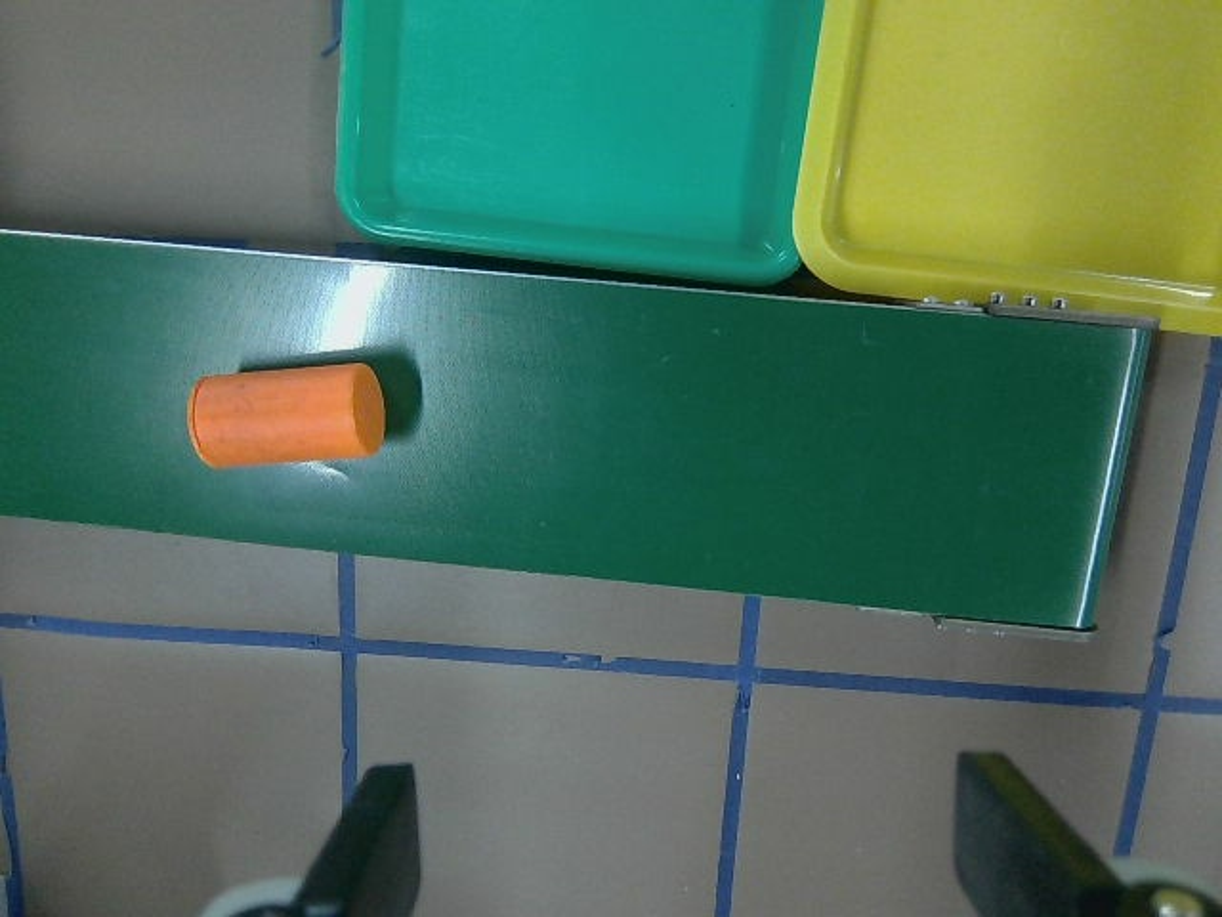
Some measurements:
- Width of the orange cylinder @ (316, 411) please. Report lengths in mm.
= 44
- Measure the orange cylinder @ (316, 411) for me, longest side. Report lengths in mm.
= 92
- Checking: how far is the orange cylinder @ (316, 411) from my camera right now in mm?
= 420
